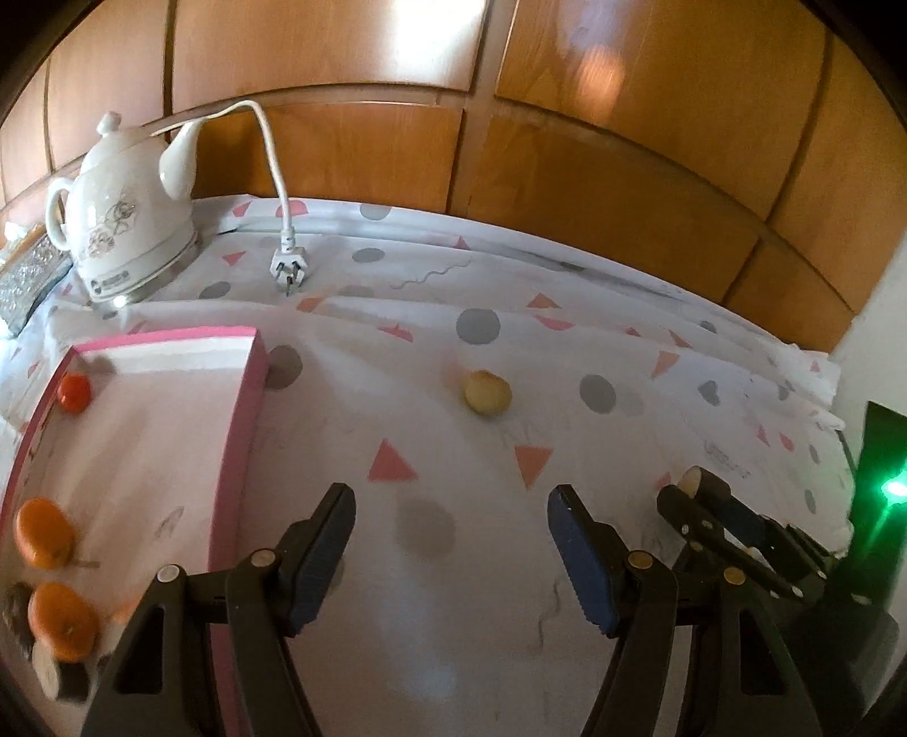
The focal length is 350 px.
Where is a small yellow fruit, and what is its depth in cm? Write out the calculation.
Pixel: (486, 392)
Edges: (463, 382), (509, 405)
Apparent span = sqrt((509 - 463)^2 + (405 - 382)^2) = 51 px
Actual span: about 3.0 cm
Distance = focal length * actual span / apparent span = 350 * 3.0 / 51 = 20.6 cm
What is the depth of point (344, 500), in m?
0.100
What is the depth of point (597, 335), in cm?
24.3
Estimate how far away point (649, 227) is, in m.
0.313
